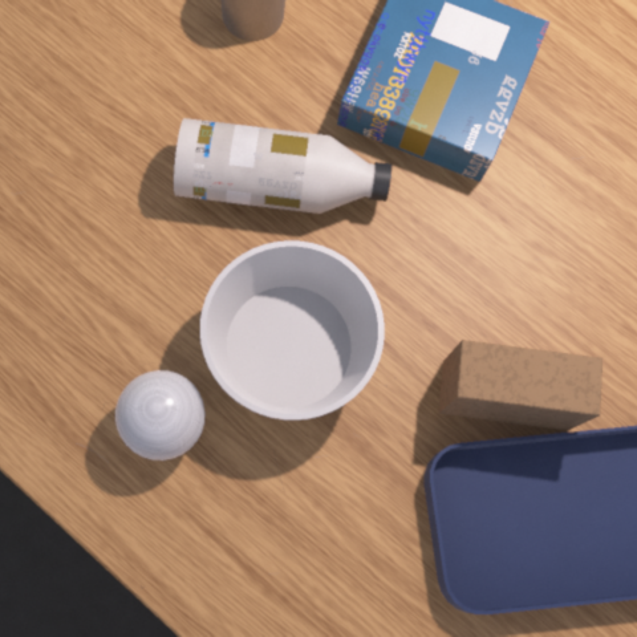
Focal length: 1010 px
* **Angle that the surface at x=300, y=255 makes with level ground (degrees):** 80
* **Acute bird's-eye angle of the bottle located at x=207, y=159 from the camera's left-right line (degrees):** 7
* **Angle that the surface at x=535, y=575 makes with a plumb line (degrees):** 90
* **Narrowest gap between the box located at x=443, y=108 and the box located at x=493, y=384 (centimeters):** 15.5
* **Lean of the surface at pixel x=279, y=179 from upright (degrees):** 52
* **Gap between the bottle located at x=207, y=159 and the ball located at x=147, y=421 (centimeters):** 14.4
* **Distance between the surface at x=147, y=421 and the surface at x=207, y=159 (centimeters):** 20.8
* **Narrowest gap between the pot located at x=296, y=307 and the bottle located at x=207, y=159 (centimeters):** 4.4
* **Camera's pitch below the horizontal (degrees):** 75
